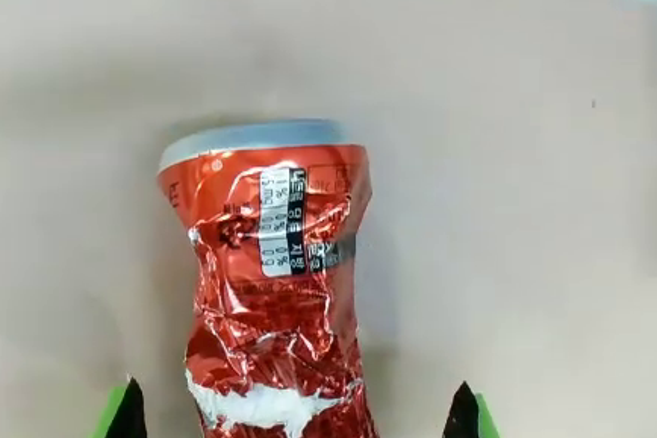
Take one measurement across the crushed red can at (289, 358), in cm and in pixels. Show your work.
Actual size ≈ 4.2 cm
Endpoints: (184, 369), (359, 351)
Size in the image = √((359 - 184)² + (369 - 351)²) = 176 px
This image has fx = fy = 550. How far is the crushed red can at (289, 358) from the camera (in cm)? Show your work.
Depth = focal length · actual size / size in the image = 550 · 4.2 / 176 = 13.1 cm
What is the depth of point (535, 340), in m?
0.177
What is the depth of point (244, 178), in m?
0.113
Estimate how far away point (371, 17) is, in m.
0.153
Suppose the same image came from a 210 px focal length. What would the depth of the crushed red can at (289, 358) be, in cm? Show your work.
Depth = focal length · actual size / size in the image = 210 · 4.2 / 176 = 5.0 cm
